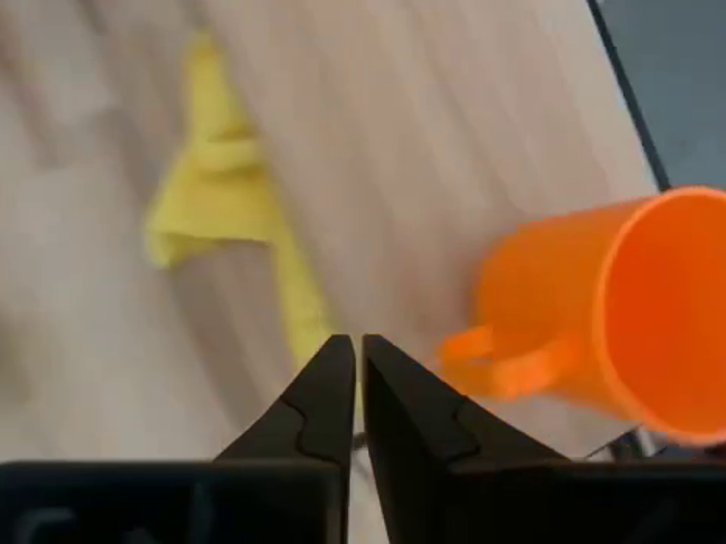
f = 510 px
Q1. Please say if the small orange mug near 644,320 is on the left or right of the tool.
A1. right

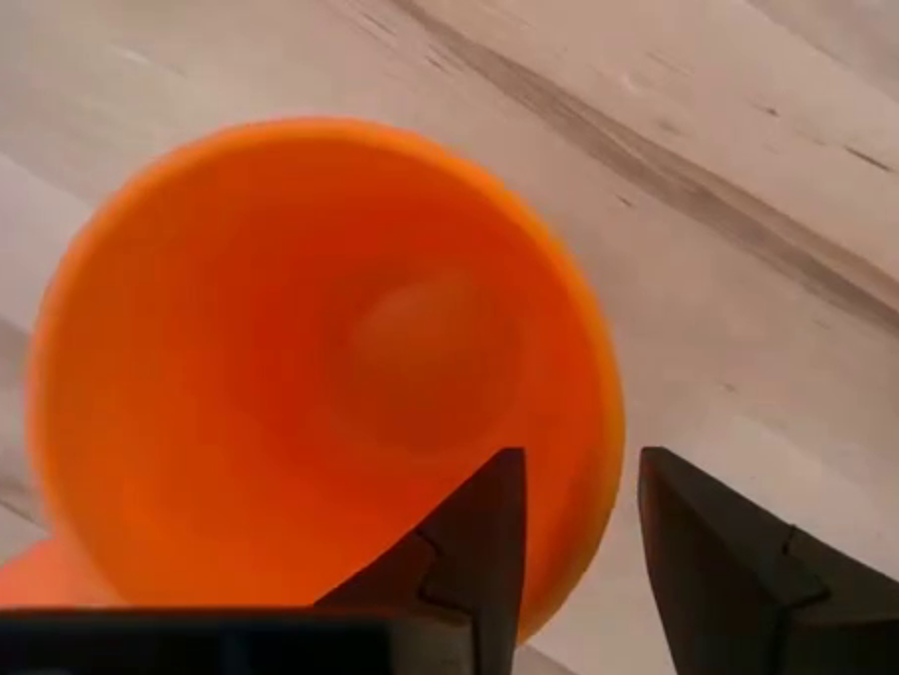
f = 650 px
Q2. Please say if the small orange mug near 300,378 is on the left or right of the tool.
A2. left

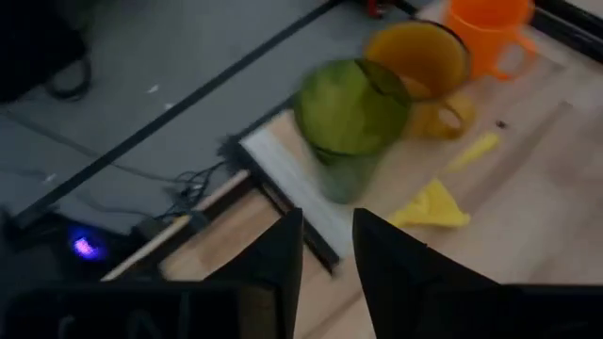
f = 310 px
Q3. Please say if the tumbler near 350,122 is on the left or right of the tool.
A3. right

